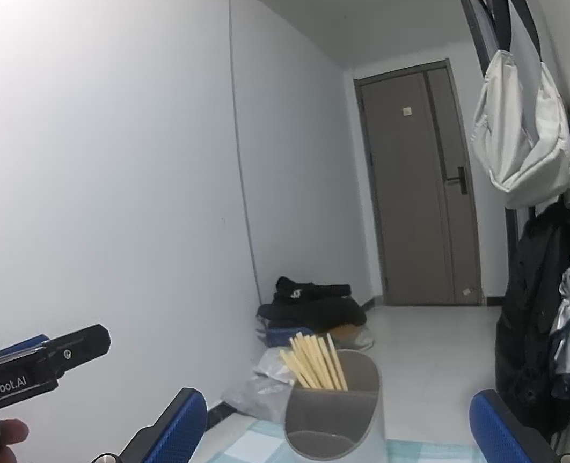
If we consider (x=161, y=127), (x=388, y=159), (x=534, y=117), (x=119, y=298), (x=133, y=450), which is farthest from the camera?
(x=388, y=159)

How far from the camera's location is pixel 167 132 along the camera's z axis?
4.207 feet

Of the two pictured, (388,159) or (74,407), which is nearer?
(74,407)

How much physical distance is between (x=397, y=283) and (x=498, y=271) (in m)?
0.871

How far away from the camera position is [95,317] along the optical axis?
0.959 meters

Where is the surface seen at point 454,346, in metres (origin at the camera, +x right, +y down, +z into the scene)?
(0.948, 0.627, 1.601)

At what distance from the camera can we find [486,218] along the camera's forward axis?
7.125 ft

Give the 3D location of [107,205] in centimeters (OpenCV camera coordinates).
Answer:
(-63.0, -11.9, 105.1)

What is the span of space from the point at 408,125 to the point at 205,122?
68.35 inches

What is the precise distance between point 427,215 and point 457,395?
164.2 cm

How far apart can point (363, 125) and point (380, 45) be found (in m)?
0.791

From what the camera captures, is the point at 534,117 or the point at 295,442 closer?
the point at 295,442

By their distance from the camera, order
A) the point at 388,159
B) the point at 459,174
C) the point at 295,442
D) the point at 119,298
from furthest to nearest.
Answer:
the point at 388,159, the point at 459,174, the point at 119,298, the point at 295,442

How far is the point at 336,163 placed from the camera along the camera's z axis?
245.9 cm

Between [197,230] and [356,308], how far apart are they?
35.86 inches

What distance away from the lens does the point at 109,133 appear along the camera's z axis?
3.506 ft

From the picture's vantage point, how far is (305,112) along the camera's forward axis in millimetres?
2181

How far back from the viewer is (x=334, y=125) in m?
2.499

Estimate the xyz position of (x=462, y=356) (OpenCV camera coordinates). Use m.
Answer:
(0.920, 0.630, 1.449)

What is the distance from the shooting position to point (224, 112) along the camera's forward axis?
1.558 m

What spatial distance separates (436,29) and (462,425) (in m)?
2.852

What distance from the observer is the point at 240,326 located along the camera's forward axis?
1483 millimetres

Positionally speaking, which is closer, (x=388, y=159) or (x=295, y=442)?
(x=295, y=442)
